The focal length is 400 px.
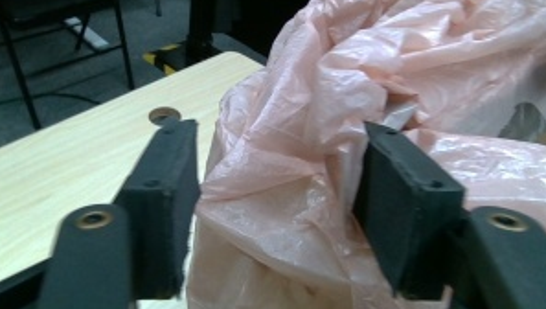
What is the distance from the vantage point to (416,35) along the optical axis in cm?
13.9

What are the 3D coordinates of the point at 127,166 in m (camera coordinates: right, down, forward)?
(-0.192, 0.016, 0.515)

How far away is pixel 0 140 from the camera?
52.73 inches

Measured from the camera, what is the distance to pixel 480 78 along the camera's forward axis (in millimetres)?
141

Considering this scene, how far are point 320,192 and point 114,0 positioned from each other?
5.140ft

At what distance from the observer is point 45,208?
1.453 ft

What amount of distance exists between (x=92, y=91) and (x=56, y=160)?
1.261m

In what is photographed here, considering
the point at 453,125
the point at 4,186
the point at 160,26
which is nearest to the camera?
the point at 453,125

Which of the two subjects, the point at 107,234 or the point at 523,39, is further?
the point at 523,39

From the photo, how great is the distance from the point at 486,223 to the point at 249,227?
59mm

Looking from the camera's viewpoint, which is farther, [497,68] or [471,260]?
[497,68]

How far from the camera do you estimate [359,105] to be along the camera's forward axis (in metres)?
0.116

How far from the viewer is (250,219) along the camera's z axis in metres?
0.113

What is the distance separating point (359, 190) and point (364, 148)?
1.1cm

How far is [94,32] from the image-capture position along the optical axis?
1928 mm

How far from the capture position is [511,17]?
15.2cm

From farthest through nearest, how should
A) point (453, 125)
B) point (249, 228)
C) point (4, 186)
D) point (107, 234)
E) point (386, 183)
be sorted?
1. point (4, 186)
2. point (453, 125)
3. point (249, 228)
4. point (386, 183)
5. point (107, 234)

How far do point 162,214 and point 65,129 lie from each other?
0.545 m

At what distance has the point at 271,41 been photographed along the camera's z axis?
1679mm

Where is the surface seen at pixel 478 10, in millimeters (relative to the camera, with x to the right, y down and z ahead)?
(77, -55, 153)

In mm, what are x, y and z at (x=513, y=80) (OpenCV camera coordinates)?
(85, -27, 146)

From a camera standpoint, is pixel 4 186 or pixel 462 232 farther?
pixel 4 186

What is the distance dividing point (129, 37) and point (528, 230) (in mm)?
2161
